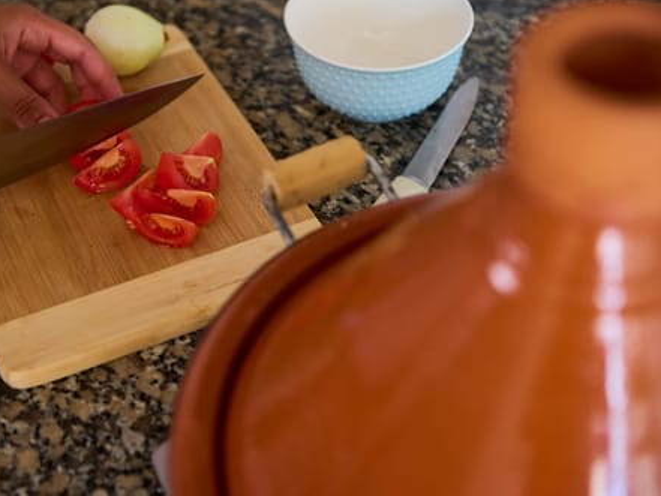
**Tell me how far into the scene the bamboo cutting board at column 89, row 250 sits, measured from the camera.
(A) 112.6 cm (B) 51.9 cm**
A

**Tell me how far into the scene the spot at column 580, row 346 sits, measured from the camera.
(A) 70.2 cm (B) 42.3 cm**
A

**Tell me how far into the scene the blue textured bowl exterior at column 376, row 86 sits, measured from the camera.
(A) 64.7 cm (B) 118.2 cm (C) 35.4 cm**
B

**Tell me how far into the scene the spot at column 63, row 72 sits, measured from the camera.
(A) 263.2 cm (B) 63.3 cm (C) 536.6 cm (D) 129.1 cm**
D

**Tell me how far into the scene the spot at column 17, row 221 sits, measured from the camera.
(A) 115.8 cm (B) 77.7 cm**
A

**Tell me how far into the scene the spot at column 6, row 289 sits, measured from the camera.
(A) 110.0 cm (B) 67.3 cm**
A

